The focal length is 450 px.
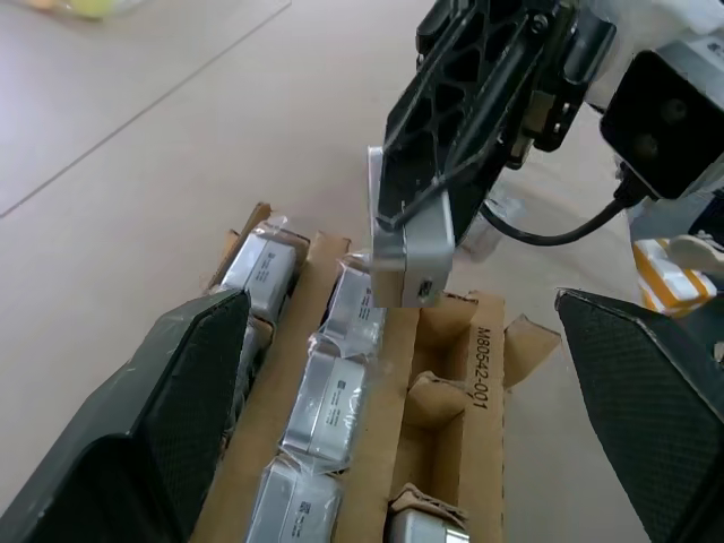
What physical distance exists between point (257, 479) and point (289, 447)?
0.015 meters

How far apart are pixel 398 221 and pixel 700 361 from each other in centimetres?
6.4

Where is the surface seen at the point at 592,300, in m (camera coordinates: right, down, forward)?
(0.045, 0.006, 0.088)

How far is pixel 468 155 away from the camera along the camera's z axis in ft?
0.359

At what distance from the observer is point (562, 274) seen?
299 millimetres

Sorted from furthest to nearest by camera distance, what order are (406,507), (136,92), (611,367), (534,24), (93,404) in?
(136,92) > (406,507) > (534,24) > (611,367) > (93,404)

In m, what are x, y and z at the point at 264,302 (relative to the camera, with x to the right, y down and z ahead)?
(-0.038, 0.012, 0.172)

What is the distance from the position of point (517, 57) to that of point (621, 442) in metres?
0.093

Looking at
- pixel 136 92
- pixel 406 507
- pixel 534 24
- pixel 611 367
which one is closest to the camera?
pixel 611 367

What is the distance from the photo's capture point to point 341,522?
0.141 m

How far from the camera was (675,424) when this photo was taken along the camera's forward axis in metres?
0.064

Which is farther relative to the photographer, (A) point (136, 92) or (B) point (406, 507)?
(A) point (136, 92)

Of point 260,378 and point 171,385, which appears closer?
point 171,385

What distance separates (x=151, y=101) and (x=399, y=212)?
0.250 m

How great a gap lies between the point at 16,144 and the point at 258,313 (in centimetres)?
18.5

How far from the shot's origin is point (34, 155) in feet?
0.784

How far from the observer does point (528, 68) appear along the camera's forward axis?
11.8 centimetres

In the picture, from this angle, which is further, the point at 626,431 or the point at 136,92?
the point at 136,92

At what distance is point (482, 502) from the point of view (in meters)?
0.154

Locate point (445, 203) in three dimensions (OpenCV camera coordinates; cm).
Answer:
(2.0, -1.7, 11.1)

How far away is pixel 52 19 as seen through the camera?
0.307 meters

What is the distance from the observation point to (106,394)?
0.061 m

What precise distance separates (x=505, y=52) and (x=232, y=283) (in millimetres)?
124
